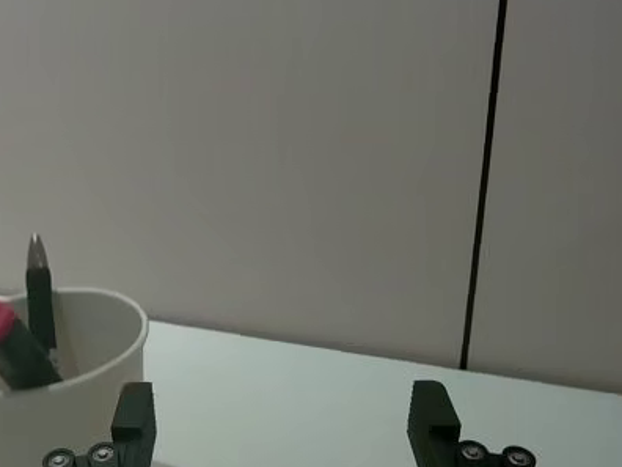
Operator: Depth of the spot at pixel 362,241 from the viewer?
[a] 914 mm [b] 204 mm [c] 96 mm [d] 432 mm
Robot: [d]
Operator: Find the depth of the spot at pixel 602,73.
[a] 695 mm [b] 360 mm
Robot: [b]
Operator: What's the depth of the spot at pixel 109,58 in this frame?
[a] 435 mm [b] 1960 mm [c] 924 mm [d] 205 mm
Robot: [a]
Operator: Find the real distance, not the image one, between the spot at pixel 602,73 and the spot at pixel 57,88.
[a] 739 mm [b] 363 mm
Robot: [b]
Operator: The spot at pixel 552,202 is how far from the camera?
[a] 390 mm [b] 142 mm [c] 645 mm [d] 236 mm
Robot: [a]
